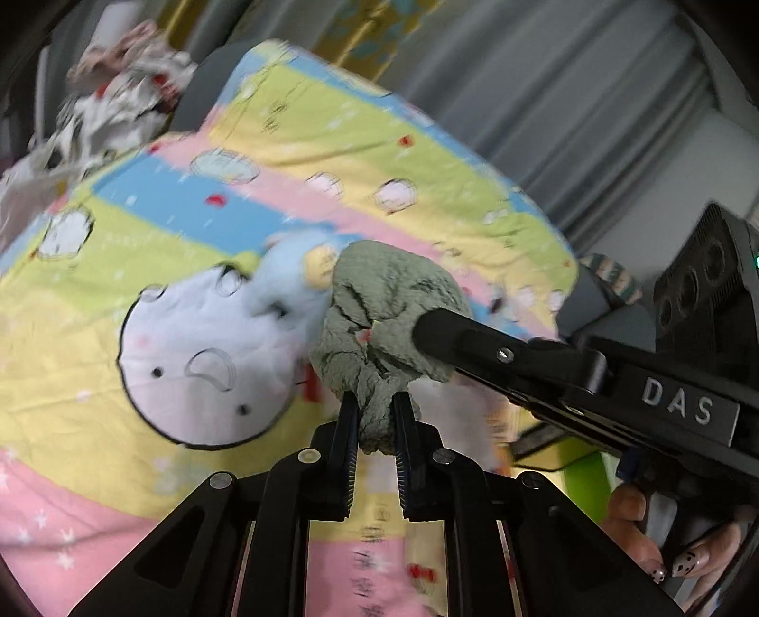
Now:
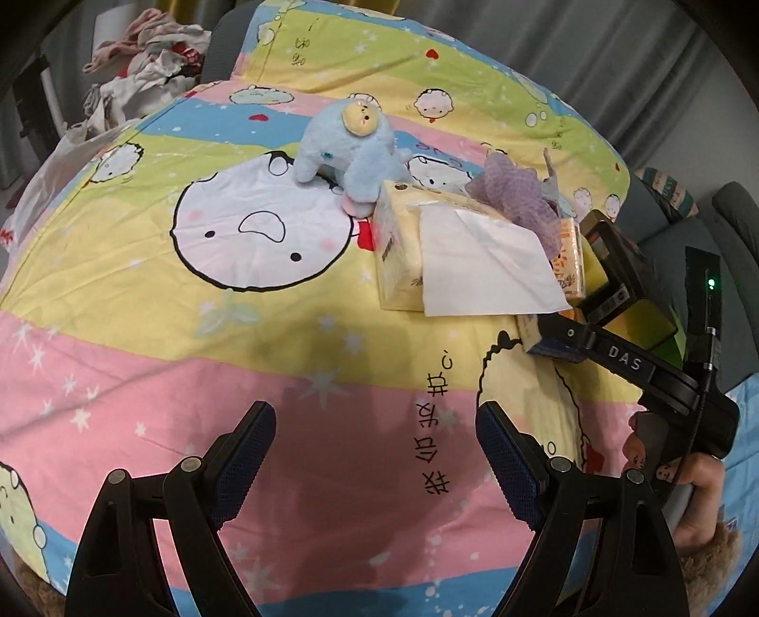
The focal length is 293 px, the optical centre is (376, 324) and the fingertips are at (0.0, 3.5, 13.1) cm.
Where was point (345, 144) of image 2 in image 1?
[300, 295]
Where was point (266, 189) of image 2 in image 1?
[216, 318]
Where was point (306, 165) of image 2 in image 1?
[258, 304]
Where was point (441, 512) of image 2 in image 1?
out of view
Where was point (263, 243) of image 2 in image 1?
[212, 392]
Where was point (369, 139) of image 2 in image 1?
[325, 293]
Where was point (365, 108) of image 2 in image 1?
[326, 262]
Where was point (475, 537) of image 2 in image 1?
out of view
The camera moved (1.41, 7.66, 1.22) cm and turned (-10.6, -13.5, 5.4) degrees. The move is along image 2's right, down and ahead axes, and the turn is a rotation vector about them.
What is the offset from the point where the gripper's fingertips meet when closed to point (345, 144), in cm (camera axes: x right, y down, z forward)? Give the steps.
Same point in image 1: (300, 295)
Lens distortion: too large to triangulate
Depth by eye ≈ 17.9 cm
Right of the camera ≈ -2.2 cm
Down from the camera ≈ -12.8 cm
Offset = (right, down, depth) − fingertips = (-2.2, -12.8, 17.9) − (0.0, 3.5, 13.1) = (-2.2, -16.3, 4.8) cm
If I closed now, would that point be between the fingertips? no
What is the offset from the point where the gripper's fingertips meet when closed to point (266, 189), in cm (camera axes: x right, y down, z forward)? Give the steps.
Same point in image 1: (216, 318)
Lens distortion: too large to triangulate
Depth by eye ≈ 21.7 cm
Right of the camera ≈ -9.3 cm
Down from the camera ≈ -11.4 cm
Offset = (right, down, depth) − fingertips = (-9.3, -11.4, 21.7) − (0.0, 3.5, 13.1) = (-9.3, -14.9, 8.6) cm
If I closed now, would that point be between the fingertips? no
